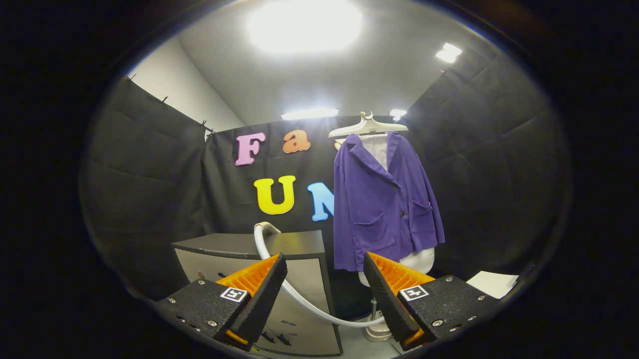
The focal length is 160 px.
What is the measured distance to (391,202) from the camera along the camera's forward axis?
55.0cm

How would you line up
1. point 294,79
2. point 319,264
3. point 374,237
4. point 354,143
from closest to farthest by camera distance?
1. point 319,264
2. point 374,237
3. point 354,143
4. point 294,79

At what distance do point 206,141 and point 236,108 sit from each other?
1753 mm

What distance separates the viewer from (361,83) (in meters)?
2.094

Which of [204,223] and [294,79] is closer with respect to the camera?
[204,223]

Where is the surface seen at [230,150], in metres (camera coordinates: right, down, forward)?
(-0.766, -0.334, 1.171)

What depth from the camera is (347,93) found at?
2.404m

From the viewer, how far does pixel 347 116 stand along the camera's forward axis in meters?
1.314

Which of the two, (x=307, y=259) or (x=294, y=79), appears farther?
(x=294, y=79)

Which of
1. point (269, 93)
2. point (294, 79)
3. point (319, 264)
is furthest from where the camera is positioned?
point (269, 93)

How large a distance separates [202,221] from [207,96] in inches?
73.71

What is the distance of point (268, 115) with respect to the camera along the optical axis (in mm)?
2841

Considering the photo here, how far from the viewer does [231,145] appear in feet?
3.878

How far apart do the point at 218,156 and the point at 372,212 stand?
1.249m

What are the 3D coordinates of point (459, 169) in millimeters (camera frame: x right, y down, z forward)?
(805, -114, 719)

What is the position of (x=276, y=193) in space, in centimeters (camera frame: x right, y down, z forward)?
(-33.3, 6.2, 113.1)

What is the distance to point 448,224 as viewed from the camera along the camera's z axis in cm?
79.2

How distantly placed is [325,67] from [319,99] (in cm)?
87.5

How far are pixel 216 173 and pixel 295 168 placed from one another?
2.102ft

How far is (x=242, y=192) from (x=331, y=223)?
69.1cm

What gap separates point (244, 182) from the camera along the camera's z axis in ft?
3.703

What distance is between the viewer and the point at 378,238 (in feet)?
1.704
